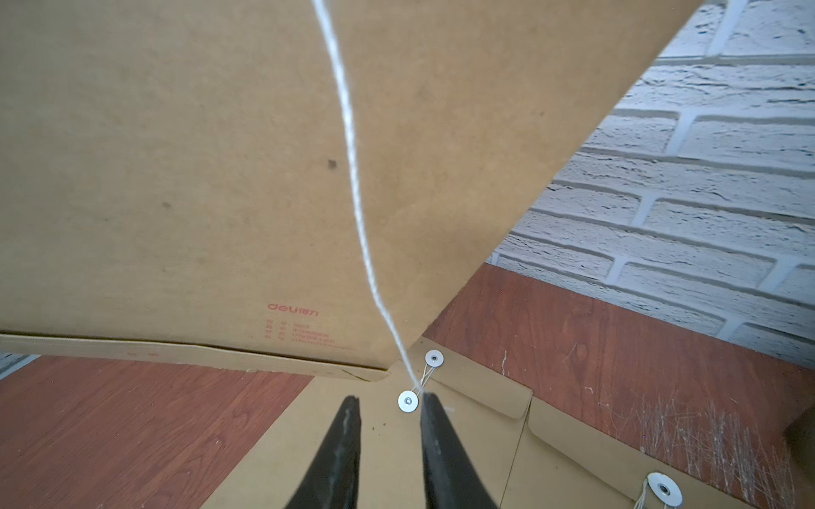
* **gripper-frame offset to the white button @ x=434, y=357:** 52 millimetres right, 199 millimetres down and 216 millimetres forward
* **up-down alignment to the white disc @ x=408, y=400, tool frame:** 211 millimetres down
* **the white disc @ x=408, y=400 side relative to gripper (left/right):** Right
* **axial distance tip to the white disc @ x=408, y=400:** 165 millimetres
